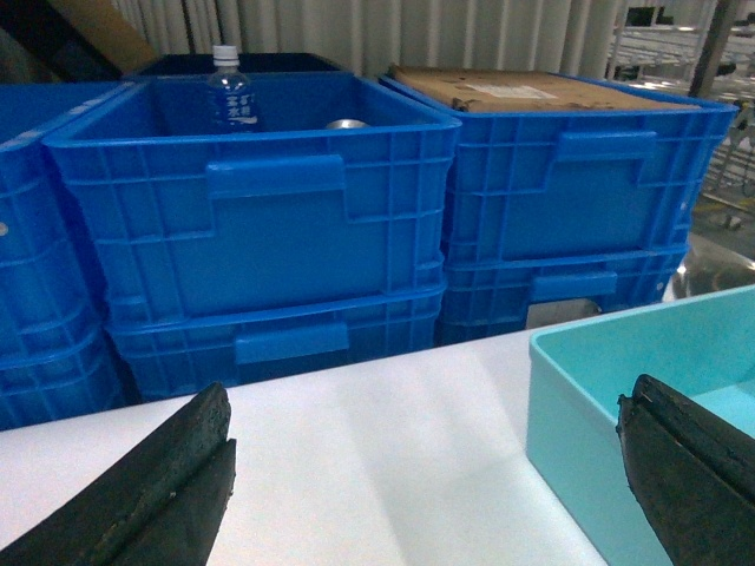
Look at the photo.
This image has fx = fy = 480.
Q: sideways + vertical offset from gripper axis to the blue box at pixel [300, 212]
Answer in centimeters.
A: The in-plane displacement from the gripper axis to the blue box at pixel [300, 212] amounts to 7.8 centimeters to the left and 7.4 centimeters down.
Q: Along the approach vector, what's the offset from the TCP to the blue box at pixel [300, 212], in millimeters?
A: The remaining forward travel before the fingers are even with the blue box at pixel [300, 212] is 302 millimeters.
